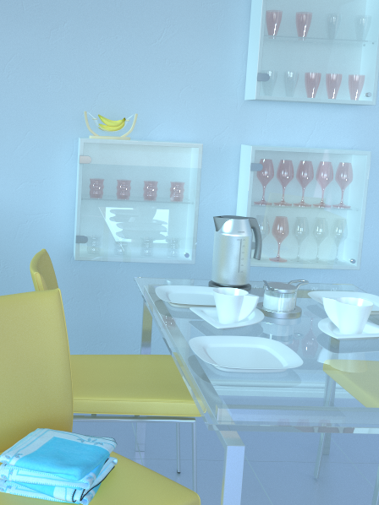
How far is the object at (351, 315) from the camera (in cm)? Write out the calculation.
Endpoints: (323, 305), (372, 305)
Physical span ≈ 12.4 cm
Apparent span = 372 − 323 = 49 px
Focal length ≈ 750 px
Distance from the camera = focal length × physical span ÷ apparent span = 750 × 12.4 ÷ 49 = 189.8 cm
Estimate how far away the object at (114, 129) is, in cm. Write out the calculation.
Endpoints: (85, 121), (135, 123)
Physical span ≈ 18.9 cm
Apparent span = √((135 − 85)² + (123 − 121)²) = 50 px
Distance from the camera = focal length × physical span ÷ apparent span = 750 × 18.9 ÷ 50 = 283.5 cm
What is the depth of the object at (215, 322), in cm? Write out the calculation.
Endpoints: (191, 311), (262, 312)
Physical span ≈ 18.3 cm
Apparent span = √((262 − 191)² + (312 − 311)²) = 71 px
Distance from the camera = focal length × physical span ÷ apparent span = 750 × 18.3 ÷ 71 = 193.3 cm
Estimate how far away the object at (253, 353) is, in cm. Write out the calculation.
Endpoints: (194, 353), (299, 356)
Physical span ≈ 22.9 cm
Apparent span = √((299 − 194)² + (356 − 353)²) = 105 px
Distance from the camera = focal length × physical span ÷ apparent span = 750 × 22.9 ÷ 105 = 163.6 cm
